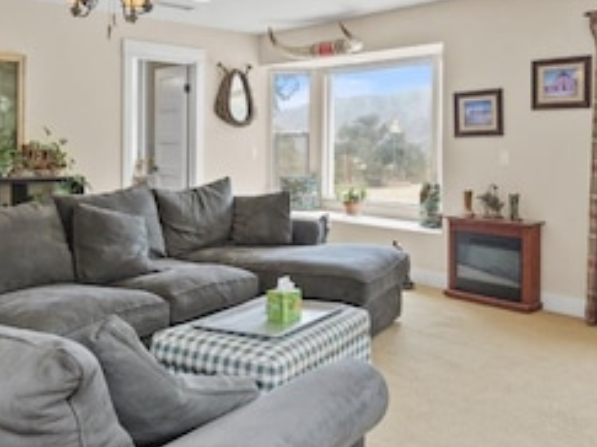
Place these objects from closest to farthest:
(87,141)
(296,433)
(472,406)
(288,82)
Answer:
(296,433) → (472,406) → (87,141) → (288,82)

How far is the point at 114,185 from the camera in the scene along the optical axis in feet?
20.3

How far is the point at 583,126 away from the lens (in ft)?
15.6

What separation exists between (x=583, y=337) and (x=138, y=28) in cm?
464

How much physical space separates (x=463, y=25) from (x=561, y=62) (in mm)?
980

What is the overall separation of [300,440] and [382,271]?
3.01m

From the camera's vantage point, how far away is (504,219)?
518 centimetres

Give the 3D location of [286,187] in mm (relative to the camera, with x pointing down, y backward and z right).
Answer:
(-413, -7068, -121)

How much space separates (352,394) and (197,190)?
362 centimetres

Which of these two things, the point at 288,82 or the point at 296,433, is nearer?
the point at 296,433

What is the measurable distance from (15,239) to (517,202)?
3558 mm

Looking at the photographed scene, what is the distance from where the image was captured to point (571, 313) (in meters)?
4.96

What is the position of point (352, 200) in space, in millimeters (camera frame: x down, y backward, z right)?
(-267, -6653, 545)

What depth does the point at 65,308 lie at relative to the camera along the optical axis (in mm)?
3257

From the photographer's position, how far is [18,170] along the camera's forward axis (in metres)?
5.46

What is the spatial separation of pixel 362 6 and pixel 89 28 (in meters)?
2.45

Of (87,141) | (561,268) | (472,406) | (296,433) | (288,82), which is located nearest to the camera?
(296,433)

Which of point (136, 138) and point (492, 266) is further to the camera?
point (136, 138)

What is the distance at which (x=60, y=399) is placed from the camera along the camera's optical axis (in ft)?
3.65

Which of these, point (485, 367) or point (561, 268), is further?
point (561, 268)

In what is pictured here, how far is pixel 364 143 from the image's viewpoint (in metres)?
6.69

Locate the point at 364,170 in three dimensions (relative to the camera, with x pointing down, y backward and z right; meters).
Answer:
(-0.57, -6.75, 0.68)

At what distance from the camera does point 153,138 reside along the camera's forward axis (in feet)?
23.5
